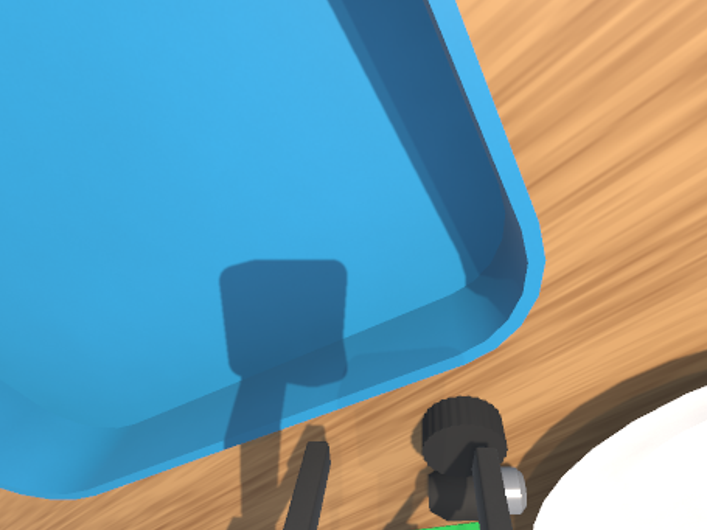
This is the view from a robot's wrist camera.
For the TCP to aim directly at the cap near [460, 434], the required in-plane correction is 2.1 centimetres right and 0.5 centimetres up.
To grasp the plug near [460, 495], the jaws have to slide right.
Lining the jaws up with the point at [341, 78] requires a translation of 1.3 centimetres left and 11.6 centimetres up.
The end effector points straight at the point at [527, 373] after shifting 4.5 centimetres right and 2.3 centimetres up.
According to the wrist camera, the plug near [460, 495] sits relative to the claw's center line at 2.7 centimetres down.
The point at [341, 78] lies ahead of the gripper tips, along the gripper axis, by 1.1 centimetres.
